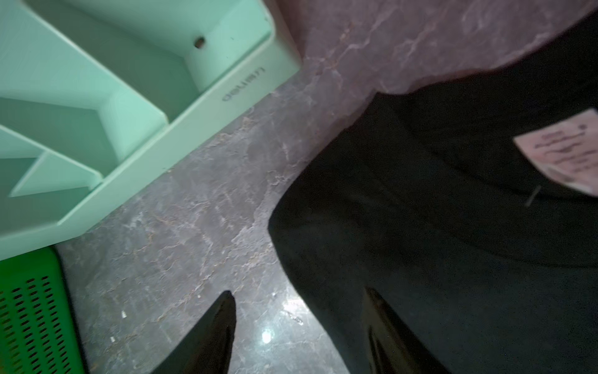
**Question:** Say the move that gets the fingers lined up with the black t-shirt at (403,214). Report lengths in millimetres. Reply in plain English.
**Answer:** Slide 59 mm right and 22 mm up.

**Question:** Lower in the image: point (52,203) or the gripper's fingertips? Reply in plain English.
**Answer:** In the image, the gripper's fingertips appear lower than point (52,203).

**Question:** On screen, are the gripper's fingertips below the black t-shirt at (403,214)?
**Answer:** Yes.

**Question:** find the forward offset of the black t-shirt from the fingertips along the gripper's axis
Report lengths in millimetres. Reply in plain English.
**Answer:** 34 mm.

